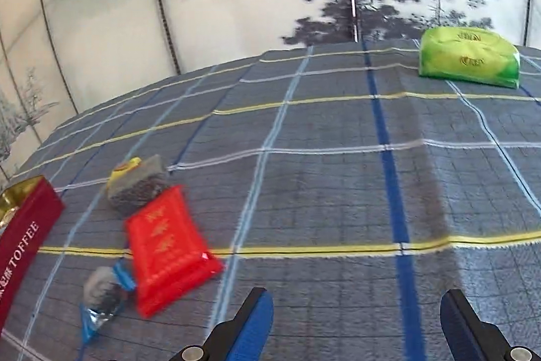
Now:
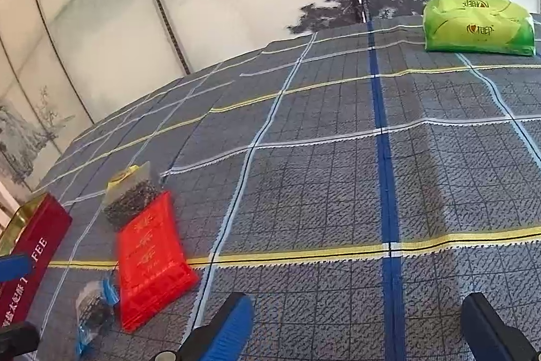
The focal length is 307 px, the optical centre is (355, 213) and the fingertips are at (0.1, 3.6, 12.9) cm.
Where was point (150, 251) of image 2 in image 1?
[168, 240]
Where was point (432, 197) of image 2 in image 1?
[434, 206]
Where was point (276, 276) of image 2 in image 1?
[301, 266]
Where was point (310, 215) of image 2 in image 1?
[327, 215]
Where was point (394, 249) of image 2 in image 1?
[405, 248]
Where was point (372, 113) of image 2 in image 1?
[375, 130]
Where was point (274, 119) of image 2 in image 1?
[281, 127]
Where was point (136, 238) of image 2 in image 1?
[150, 228]
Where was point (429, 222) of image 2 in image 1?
[432, 226]
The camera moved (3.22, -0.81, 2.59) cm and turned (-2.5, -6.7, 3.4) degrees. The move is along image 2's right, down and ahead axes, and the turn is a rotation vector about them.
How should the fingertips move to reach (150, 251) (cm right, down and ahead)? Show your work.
In image 1: (168, 240)
Lens distortion: too large to triangulate
Depth: about 17.1 cm
Right of the camera: about -13.7 cm
Down from the camera: about 2.5 cm
Offset = (right, down, depth) - fingertips = (-13.7, 2.5, 17.1) - (0.1, 3.6, 12.9) = (-13.8, -1.1, 4.2) cm
Between the fingers? no
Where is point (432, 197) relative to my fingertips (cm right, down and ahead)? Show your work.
In image 1: (434, 206)
Lens distortion: small
Without the rotation = (434, 206) rotated by (2.5, 6.7, -3.4) degrees = (473, 186)
Parallax in x = 473 - 432 = 41 px
Pixels from centre = 473 - 355 = 118 px
Depth = (focal length * move right - pixels from centre * move ahead) / parallax = (307 * 3.22 - 118 * 2.59) / 41 = (988.54 - 305.62) / 41 = 682.92 / 41 = 16.7 cm
Right of the camera = (x - centre x) * depth / focal length = (432 - 355) * 16.7 / 307 = 4.2 cm
Down from the camera = (y - centre y) * depth / focal length = (197 - 213) * 16.7 / 307 = -0.9 cm
Offset = (right, down, depth) - fingertips = (4.2, -0.9, 16.7) - (0.1, 3.6, 12.9) = (4.1, -4.5, 3.8) cm
Between the fingers? no
